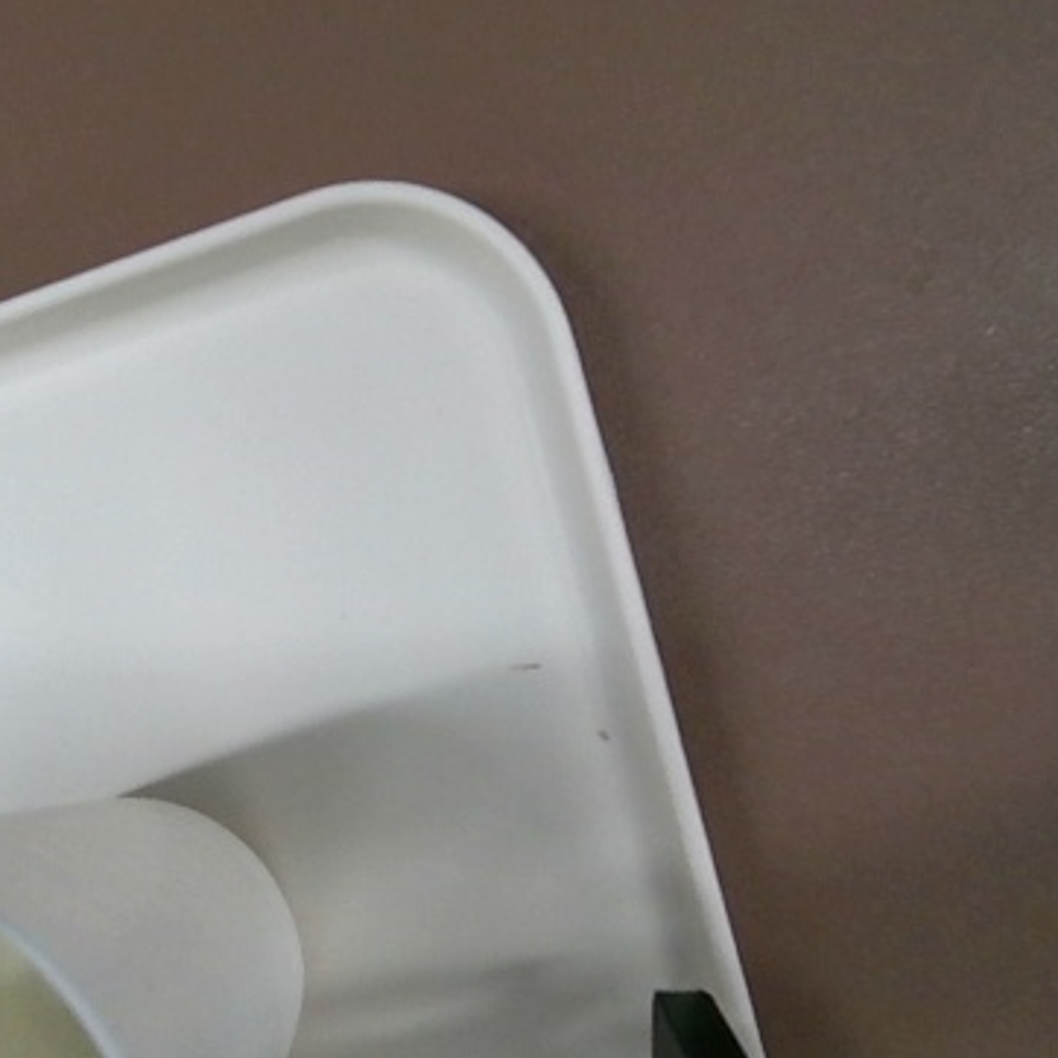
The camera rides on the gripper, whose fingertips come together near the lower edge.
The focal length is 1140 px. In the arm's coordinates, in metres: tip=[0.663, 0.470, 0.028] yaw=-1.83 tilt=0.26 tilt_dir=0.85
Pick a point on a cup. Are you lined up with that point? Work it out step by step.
Cup: at (80, 963)
Where the gripper would land: (318, 1012)
Error right in the image ~ -0.013 m
Error up in the image ~ 0.021 m
Image right, in the arm's axes = (cos(yaw), sin(yaw)) = (cos(-1.83), sin(-1.83)) = (-0.256, -0.967)
Image up, in the arm's axes = (-sin(yaw), cos(yaw)) = (0.967, -0.256)
Move = error right * image right + error up * image up = -0.013 * (-0.256, -0.967) + 0.021 * (0.967, -0.256) = (0.024, 0.007) m
Target = tip + move = (0.663, 0.470) + (0.024, 0.007) = (0.687, 0.477) m
Length of the move = sqrt(0.024**2 + 0.007**2) = 0.025 m
Lined up (within 0.02 m)? 0.025 >= 0.02, so no
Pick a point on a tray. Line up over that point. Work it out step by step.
Tray: at (185, 510)
Where the gripper would land: (318, 1012)
Error right in the image ~ -0.030 m
Error up in the image ~ 0.076 m
Image right, in the arm's axes = (cos(yaw), sin(yaw)) = (cos(-1.83), sin(-1.83)) = (-0.256, -0.967)
Image up, in the arm's axes = (-sin(yaw), cos(yaw)) = (0.967, -0.256)
Move = error right * image right + error up * image up = -0.030 * (-0.256, -0.967) + 0.076 * (0.967, -0.256) = (0.081, 0.010) m
Target = tip + move = (0.663, 0.470) + (0.081, 0.010) = (0.744, 0.480) m
Length of the move = sqrt(0.081**2 + 0.010**2) = 0.082 m
Lined up before moving (within 0.02 m)? 0.082 >= 0.02, so no
